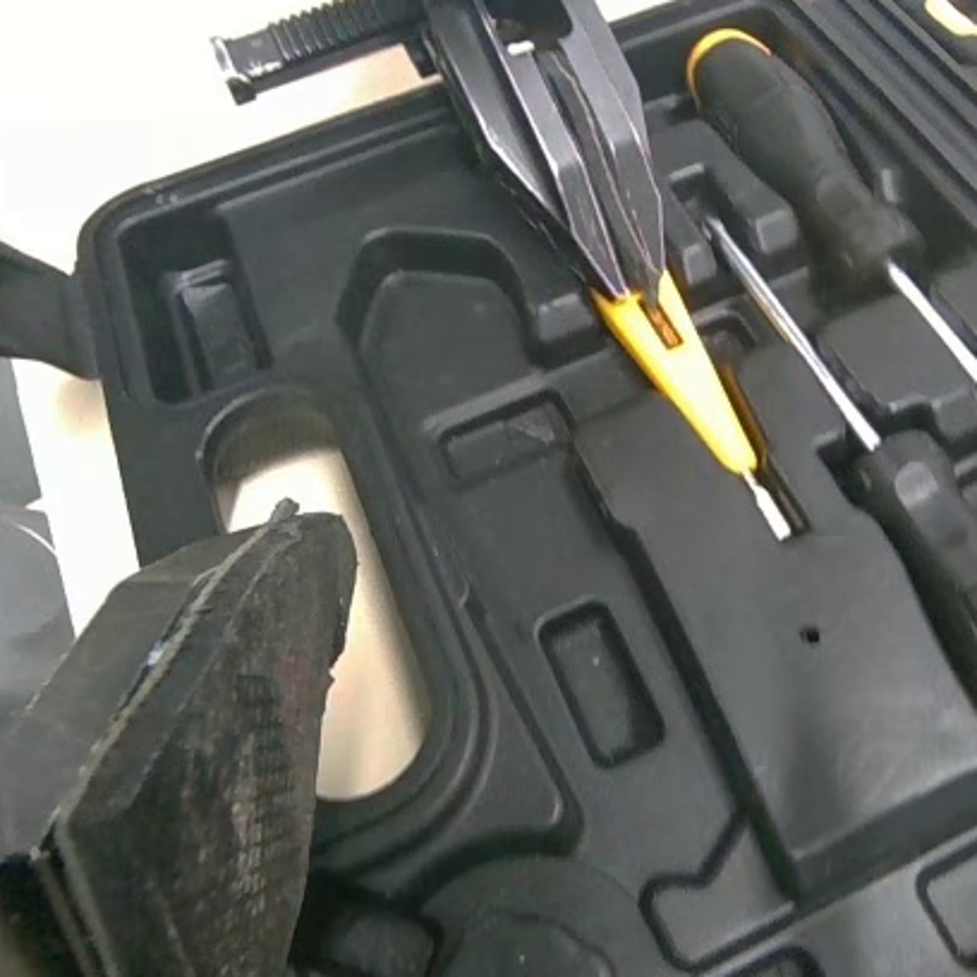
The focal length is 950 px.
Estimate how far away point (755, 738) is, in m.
0.15
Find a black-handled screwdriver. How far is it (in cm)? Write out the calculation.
Pixel: (906, 487)
Edges: (900, 552), (972, 510)
Size in pixels = √((972 - 900)² + (552 - 510)²) = 83 px
True size ≈ 1.5 cm
Depth = focal length × true size / size in pixels = 950 × 1.5 / 83 = 17.2 cm
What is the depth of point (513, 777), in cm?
15.1
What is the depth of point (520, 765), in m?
0.15
